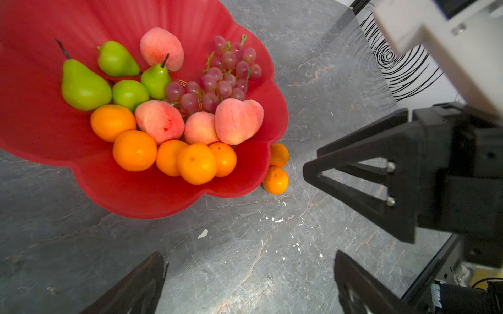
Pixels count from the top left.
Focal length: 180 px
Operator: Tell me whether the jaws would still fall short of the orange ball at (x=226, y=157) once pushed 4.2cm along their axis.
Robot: yes
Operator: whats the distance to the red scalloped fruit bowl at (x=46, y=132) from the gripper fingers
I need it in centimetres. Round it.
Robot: about 16cm
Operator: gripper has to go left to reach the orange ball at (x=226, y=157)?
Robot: yes
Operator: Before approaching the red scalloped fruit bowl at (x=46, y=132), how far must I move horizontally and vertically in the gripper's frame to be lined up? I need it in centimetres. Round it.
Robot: left: 14cm; up: 5cm
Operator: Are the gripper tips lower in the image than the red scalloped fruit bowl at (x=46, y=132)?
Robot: yes
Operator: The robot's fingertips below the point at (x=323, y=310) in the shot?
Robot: no
